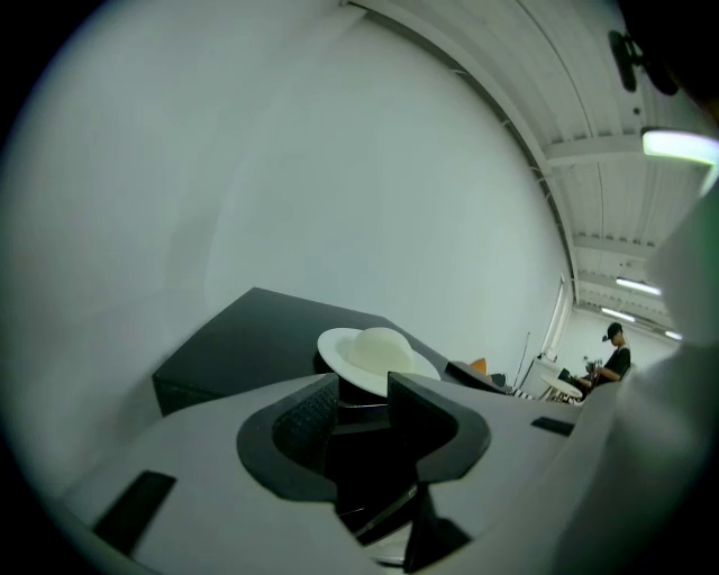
Question: Point (342, 322) vs point (243, 367), which is nearer the lens?
Answer: point (243, 367)

Question: Is it the case that point (243, 163) lies farther from the camera than point (261, 370)?
Answer: yes

Question: Which is nearer to us in this shot, point (242, 198) or point (236, 353)?
Answer: point (236, 353)

Question: Is point (266, 343) in excess of 400 millimetres from the lens?
Answer: no

Question: Calculate the distance from point (243, 163) to point (236, 353). Measure in mm. A rough figure will do. Don't use digits.
Answer: five hundred seventy-four millimetres

